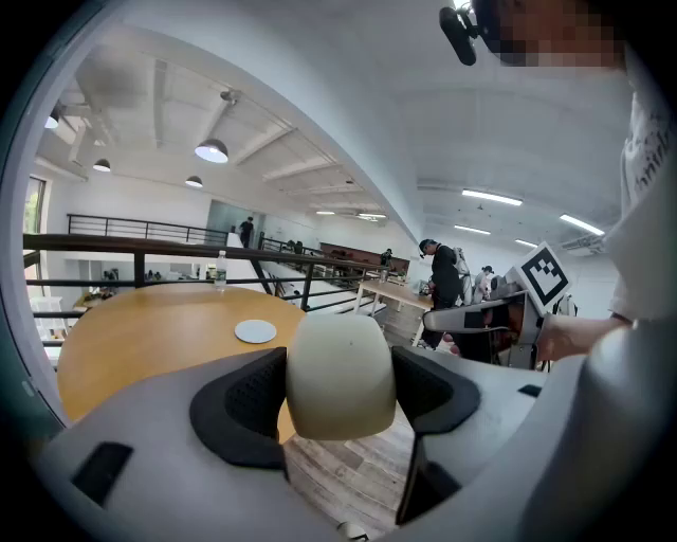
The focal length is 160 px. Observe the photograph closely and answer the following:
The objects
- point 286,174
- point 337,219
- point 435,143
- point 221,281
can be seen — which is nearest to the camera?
point 221,281

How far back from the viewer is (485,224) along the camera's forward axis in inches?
186.03

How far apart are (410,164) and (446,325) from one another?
4441 mm

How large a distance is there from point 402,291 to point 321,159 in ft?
15.224

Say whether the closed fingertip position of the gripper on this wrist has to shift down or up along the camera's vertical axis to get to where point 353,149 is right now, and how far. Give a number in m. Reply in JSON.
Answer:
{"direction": "up", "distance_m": 1.434}

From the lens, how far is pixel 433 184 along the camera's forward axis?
3.889 m

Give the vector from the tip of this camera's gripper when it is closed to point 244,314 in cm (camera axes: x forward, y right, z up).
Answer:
(53.3, -43.1, -15.5)

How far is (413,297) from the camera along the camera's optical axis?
198.2cm

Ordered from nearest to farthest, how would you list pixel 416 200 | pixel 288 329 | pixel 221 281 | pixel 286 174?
pixel 288 329 → pixel 221 281 → pixel 416 200 → pixel 286 174

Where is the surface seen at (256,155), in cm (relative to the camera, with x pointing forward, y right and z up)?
(450.2, -286.8, 397.4)

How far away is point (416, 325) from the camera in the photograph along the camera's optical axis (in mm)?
3105

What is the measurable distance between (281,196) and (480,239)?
362.38 inches

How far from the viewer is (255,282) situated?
1.190 meters

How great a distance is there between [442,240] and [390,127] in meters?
5.186

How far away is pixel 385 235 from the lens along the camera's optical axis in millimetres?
6939

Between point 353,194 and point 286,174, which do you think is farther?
point 353,194

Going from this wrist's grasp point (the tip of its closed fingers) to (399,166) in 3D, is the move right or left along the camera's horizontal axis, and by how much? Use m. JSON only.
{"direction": "right", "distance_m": 1.219}

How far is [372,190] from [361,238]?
505.7 centimetres

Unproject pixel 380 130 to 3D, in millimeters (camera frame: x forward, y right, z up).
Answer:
(1944, 634, 2113)

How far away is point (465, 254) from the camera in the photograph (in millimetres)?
5370

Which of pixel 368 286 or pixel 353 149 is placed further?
pixel 368 286

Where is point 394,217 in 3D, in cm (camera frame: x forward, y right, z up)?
(352.4, 129.2, 120.2)

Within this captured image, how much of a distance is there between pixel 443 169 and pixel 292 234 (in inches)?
272.21

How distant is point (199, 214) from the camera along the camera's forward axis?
469.0 centimetres

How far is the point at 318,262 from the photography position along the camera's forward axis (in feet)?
5.535

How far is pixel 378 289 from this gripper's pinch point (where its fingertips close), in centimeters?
203.5

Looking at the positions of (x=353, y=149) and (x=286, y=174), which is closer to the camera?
(x=353, y=149)
